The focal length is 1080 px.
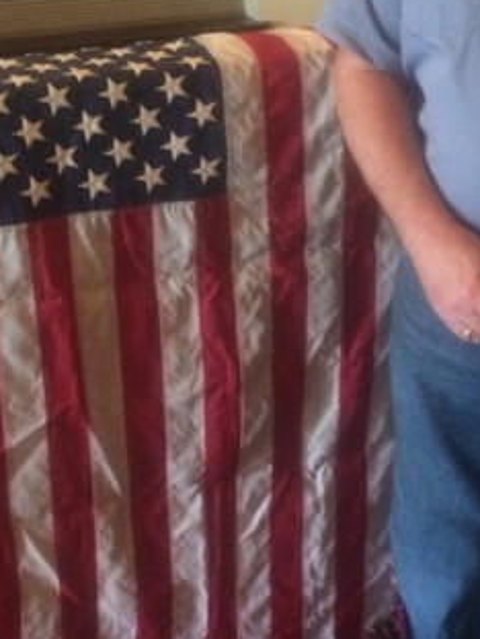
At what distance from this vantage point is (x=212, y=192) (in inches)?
52.1

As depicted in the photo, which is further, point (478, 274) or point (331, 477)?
point (331, 477)

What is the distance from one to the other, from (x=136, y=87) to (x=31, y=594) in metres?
0.67

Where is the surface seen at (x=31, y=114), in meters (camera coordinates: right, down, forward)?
(-0.23, -0.23, 1.22)

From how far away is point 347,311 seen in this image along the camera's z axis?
1.47m

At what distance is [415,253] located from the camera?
1214 mm

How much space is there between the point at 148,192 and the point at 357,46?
0.31 meters

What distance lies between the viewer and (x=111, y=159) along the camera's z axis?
4.17 feet

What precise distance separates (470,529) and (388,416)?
0.74 ft

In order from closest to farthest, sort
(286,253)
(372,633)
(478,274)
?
1. (478,274)
2. (286,253)
3. (372,633)

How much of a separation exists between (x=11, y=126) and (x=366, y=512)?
0.77 m

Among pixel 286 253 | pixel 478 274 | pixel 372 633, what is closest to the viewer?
pixel 478 274

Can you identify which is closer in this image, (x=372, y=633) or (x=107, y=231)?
(x=107, y=231)

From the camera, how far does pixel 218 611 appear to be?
5.20ft

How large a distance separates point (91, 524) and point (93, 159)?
0.49 m

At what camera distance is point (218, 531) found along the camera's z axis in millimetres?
1530

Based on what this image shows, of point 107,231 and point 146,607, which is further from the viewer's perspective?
point 146,607

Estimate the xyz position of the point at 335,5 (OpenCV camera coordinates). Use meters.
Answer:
(0.12, -0.39, 1.32)

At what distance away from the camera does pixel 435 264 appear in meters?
1.18

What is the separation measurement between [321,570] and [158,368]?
435mm

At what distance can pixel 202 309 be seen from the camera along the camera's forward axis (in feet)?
4.55

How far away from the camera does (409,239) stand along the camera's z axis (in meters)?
1.22

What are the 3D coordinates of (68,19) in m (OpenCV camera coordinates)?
(-0.44, -0.77, 2.78)
